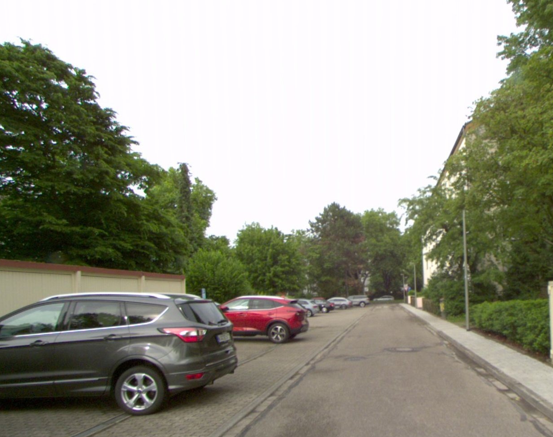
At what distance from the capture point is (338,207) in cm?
6506

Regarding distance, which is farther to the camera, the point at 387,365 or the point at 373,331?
the point at 373,331

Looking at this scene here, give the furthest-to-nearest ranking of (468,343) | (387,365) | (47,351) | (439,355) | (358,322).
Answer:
(358,322)
(468,343)
(439,355)
(387,365)
(47,351)

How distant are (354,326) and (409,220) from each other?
6665 mm

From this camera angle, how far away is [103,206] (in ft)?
63.5

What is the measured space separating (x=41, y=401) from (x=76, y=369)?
64 centimetres

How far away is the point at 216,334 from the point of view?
21.5 feet

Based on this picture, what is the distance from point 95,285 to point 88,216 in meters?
6.89

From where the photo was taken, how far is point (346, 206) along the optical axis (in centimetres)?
6612

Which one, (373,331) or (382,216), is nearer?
(373,331)

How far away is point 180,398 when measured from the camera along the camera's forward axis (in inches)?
226

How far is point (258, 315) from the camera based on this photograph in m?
14.2

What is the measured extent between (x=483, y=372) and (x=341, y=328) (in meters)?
12.7

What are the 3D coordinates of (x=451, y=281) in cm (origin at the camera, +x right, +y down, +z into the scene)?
(942, 322, 2052)

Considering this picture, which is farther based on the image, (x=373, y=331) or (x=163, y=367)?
(x=373, y=331)

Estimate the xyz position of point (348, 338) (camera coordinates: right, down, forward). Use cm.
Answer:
(273, 449, 1506)

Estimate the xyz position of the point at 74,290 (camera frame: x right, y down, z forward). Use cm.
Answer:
(-498, 196, 1211)

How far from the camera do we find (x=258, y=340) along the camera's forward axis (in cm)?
1568

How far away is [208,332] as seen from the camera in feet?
20.7

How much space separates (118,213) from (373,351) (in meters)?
12.6

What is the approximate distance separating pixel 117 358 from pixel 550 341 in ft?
22.8

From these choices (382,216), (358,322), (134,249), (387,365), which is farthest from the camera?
(382,216)

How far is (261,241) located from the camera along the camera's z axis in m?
50.3
